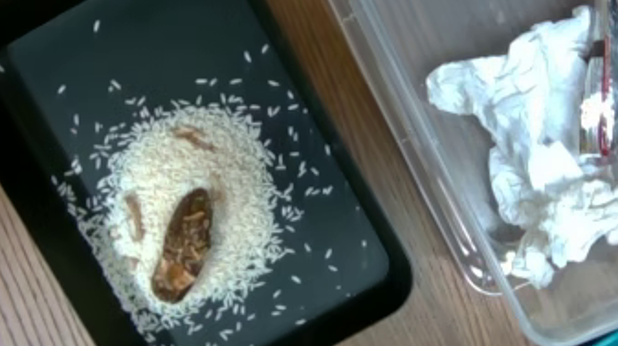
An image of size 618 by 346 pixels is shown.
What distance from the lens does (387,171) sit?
1.256 feet

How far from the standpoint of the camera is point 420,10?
376 millimetres

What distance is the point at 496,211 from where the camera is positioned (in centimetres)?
37.7

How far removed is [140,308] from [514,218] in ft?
0.800

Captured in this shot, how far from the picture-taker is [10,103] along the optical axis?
1.257ft

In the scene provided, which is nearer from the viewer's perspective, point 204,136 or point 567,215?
point 567,215

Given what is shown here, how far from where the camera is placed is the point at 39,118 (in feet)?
1.257

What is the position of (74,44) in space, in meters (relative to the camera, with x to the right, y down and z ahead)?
(-0.145, -0.080, 0.380)

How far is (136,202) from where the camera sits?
14.98 inches

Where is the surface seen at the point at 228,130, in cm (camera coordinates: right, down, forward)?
(-5.0, -2.6, 38.0)

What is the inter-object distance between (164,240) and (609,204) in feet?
0.865

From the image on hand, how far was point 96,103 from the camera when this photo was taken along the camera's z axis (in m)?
0.381

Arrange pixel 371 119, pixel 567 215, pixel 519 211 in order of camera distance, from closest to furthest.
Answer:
pixel 567 215
pixel 519 211
pixel 371 119

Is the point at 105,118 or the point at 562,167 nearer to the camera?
the point at 562,167

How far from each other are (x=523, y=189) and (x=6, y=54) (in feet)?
1.078

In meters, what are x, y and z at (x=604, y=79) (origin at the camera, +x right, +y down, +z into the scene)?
(0.166, -0.053, 0.325)

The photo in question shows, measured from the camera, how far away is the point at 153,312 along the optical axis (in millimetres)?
389

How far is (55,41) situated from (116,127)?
0.212 feet

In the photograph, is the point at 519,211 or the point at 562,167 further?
the point at 519,211

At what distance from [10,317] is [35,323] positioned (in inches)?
0.66

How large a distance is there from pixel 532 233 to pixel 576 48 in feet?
0.357

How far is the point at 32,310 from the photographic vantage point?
0.393 metres

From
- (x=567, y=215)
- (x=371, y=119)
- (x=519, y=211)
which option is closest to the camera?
(x=567, y=215)
